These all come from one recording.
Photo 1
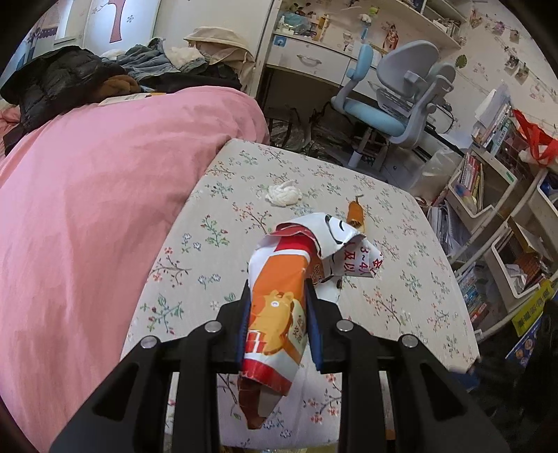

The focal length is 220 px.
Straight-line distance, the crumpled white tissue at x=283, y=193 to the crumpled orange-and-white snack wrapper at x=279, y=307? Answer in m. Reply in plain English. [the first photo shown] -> Measured in 3D, the distance from the crumpled white tissue at x=283, y=193 to the crumpled orange-and-white snack wrapper at x=279, y=307 is 0.25 m.
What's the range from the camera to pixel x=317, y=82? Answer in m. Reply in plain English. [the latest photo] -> From the lens, pixel x=317, y=82 is about 1.28 m away.
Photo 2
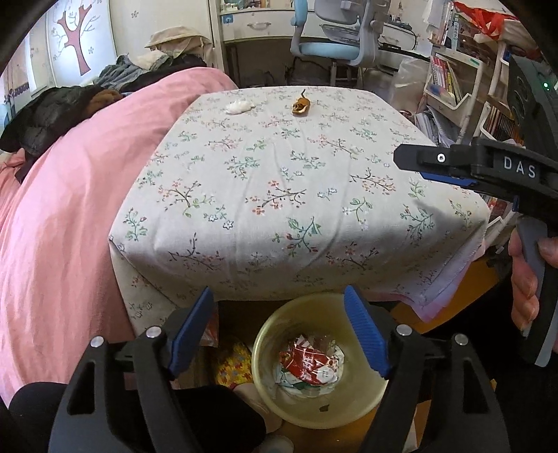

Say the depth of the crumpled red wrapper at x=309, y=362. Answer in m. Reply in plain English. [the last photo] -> Along the camera's viewing axis, the crumpled red wrapper at x=309, y=362 is 0.38 m out.
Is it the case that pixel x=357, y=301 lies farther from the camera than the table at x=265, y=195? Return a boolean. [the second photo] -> false
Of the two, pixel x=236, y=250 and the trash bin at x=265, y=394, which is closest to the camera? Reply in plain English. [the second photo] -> Between pixel x=236, y=250 and the trash bin at x=265, y=394, the lens is nearest to pixel x=236, y=250.
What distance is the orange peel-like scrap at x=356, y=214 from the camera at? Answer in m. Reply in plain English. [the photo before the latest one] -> In camera coordinates, the orange peel-like scrap at x=356, y=214 has a depth of 0.33 m.
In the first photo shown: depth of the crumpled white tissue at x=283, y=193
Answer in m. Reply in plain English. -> In camera coordinates, the crumpled white tissue at x=283, y=193 has a depth of 0.32 m.
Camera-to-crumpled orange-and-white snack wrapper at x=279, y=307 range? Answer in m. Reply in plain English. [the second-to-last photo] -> Seen from the camera, the crumpled orange-and-white snack wrapper at x=279, y=307 lies at a depth of 0.08 m.
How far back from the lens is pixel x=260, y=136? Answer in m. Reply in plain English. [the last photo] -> Judging by eye, pixel x=260, y=136 is 0.29 m from the camera.
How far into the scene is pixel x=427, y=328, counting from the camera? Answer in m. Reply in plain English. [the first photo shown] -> The camera depth at pixel x=427, y=328 is 0.22 m.
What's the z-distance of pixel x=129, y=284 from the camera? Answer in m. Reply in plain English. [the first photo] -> The range from the camera to pixel x=129, y=284 is 0.17 m.
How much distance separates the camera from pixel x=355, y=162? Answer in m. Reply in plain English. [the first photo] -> The camera is separated from pixel x=355, y=162 by 1.03 m.
